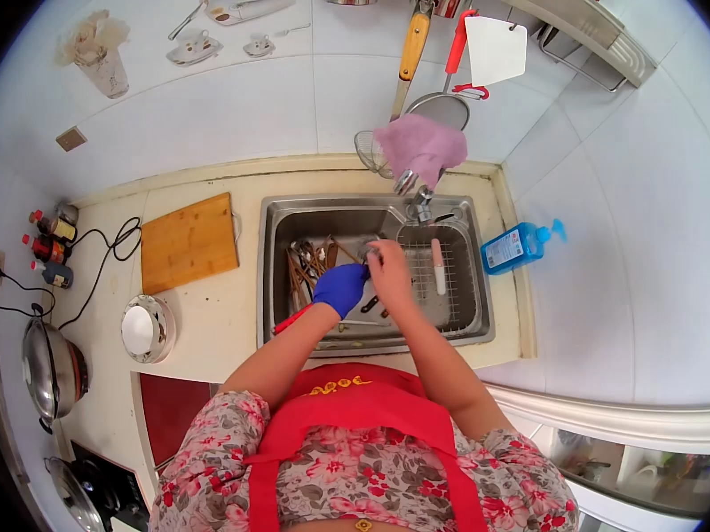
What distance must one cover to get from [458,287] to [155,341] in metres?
0.88

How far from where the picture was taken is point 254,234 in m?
0.69

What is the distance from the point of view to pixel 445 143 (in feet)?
1.21

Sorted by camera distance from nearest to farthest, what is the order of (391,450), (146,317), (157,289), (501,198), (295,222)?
(391,450), (146,317), (157,289), (501,198), (295,222)

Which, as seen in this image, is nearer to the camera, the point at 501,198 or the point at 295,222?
the point at 501,198

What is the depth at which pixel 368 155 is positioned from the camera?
0.51 metres

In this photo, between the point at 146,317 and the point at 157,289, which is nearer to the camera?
the point at 146,317

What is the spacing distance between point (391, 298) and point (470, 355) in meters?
0.39

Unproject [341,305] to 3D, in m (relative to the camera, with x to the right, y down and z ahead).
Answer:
(-0.021, 0.064, 0.443)

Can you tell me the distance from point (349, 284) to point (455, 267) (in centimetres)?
45.4

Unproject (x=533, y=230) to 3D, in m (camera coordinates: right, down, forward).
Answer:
(0.421, -0.086, 0.546)

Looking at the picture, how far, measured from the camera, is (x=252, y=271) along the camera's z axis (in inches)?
26.07

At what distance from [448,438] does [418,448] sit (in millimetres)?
34

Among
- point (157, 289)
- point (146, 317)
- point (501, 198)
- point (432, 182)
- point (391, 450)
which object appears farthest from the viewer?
point (501, 198)

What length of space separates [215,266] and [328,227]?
394 mm

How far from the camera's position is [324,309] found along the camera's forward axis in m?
0.43

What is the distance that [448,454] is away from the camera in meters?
0.20

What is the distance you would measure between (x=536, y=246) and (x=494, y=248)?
125 millimetres

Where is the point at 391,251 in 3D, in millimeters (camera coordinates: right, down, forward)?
(63, -25, 476)

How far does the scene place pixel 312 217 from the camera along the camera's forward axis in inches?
35.02

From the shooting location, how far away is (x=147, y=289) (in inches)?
23.94

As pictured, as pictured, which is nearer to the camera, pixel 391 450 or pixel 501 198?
pixel 391 450

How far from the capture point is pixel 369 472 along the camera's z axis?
198 mm
